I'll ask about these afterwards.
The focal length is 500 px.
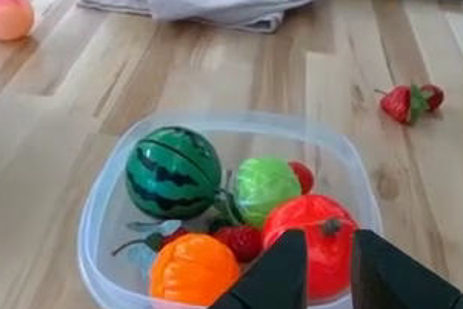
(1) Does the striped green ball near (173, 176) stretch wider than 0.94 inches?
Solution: Yes
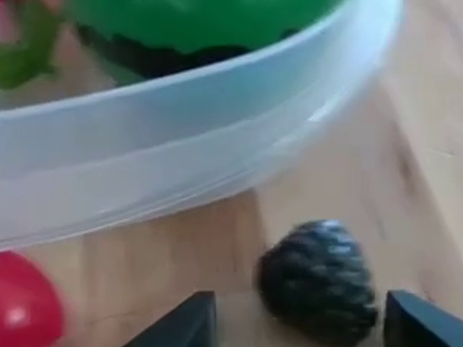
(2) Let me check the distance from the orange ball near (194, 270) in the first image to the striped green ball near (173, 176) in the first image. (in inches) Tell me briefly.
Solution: Looks like 2.8 inches.
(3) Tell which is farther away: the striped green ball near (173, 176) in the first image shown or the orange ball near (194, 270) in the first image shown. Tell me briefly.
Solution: Looks like the striped green ball.
